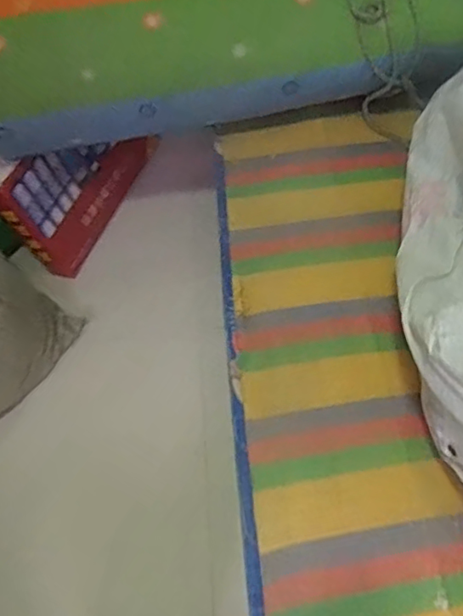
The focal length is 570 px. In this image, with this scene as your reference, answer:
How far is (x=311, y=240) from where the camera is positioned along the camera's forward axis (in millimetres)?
1255

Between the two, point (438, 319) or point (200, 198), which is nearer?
point (438, 319)

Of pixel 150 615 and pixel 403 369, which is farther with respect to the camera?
pixel 150 615

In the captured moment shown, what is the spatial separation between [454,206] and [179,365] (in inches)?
30.53

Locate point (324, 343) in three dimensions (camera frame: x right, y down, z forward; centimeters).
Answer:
(17.7, 6.6, 107.8)

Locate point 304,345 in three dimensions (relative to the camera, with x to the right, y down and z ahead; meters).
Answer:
(0.140, 0.071, 1.077)

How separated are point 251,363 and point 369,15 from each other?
0.776m

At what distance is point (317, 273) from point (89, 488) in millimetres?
752

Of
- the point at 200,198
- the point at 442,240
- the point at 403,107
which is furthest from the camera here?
the point at 200,198

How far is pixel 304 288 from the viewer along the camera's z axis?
3.869 feet

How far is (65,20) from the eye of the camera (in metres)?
1.152

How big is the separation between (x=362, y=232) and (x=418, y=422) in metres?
0.460

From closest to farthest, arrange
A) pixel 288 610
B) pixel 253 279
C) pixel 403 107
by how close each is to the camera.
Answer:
pixel 288 610 → pixel 253 279 → pixel 403 107

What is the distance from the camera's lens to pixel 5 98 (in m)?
1.225

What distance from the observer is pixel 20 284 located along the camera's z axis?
4.639ft

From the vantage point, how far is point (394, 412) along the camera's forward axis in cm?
98.9

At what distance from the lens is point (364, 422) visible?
993 millimetres

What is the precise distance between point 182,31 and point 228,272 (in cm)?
51.9

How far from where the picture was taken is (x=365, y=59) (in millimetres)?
1237

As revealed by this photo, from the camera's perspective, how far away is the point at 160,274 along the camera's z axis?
1.555m

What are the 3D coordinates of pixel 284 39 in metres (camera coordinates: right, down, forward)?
(0.115, -0.578, 1.211)

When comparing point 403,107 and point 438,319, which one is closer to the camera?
point 438,319

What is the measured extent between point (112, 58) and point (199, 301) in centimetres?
60.4
